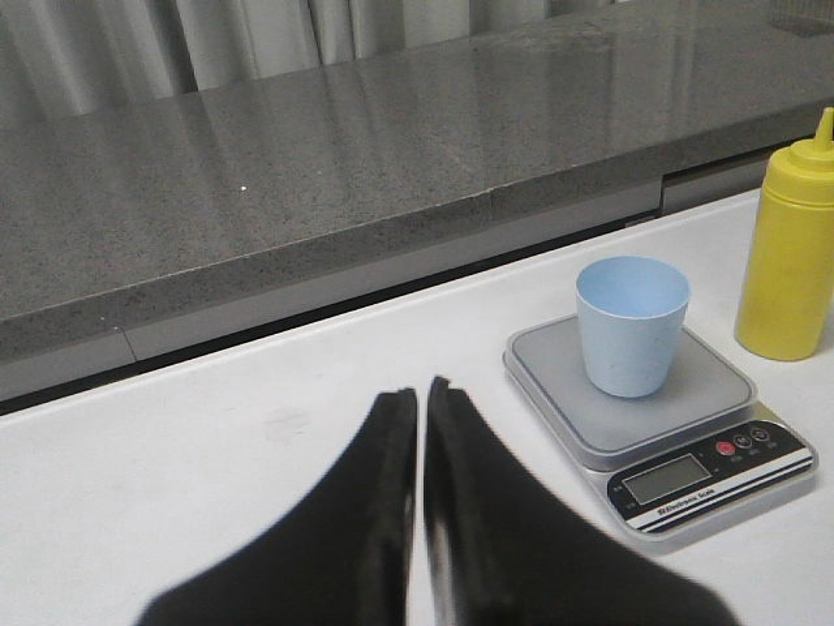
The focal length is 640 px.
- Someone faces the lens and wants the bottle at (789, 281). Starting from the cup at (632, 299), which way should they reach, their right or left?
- Left
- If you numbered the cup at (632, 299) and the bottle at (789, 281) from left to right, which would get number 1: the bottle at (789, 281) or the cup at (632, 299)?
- The cup
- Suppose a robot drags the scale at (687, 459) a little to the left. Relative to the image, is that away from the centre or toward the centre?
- Toward the centre
